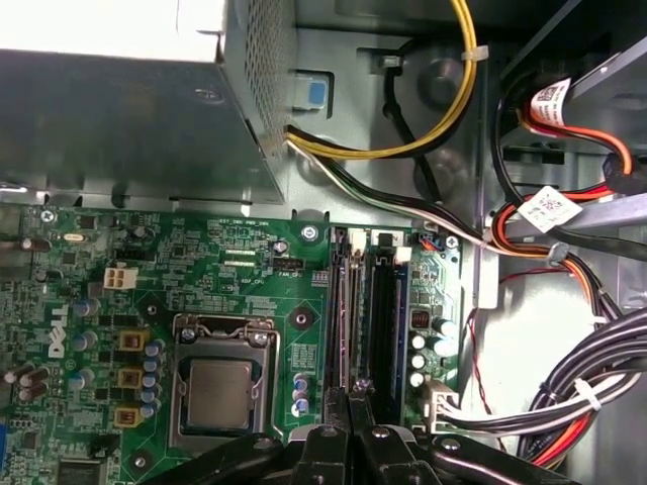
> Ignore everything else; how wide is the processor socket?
3.0 cm
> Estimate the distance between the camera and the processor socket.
19.4 cm
